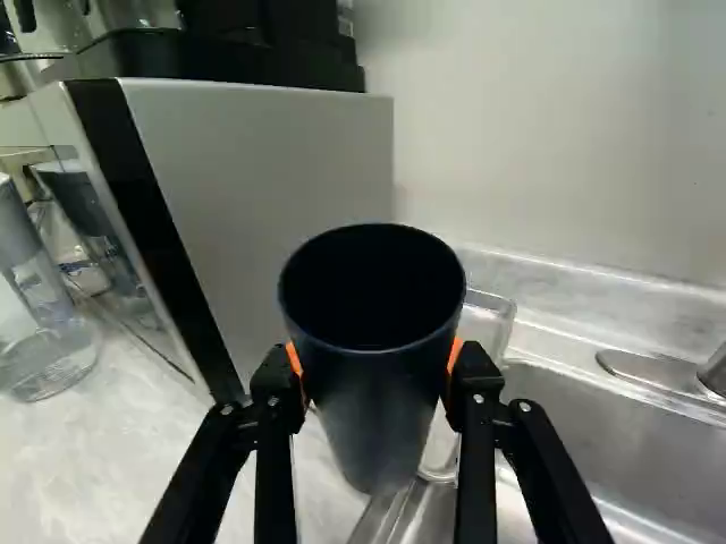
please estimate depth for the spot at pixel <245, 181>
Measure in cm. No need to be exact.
about 24 centimeters
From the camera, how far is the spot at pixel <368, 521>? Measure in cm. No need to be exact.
about 23 centimeters
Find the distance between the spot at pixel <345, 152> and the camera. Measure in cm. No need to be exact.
about 34 centimeters
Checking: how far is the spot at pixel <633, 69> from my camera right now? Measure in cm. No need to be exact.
about 31 centimeters
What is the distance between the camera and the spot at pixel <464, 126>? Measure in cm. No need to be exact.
about 42 centimeters
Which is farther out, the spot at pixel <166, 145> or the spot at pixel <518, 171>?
the spot at pixel <518, 171>
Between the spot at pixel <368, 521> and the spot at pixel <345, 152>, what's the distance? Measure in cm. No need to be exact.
about 38 centimeters
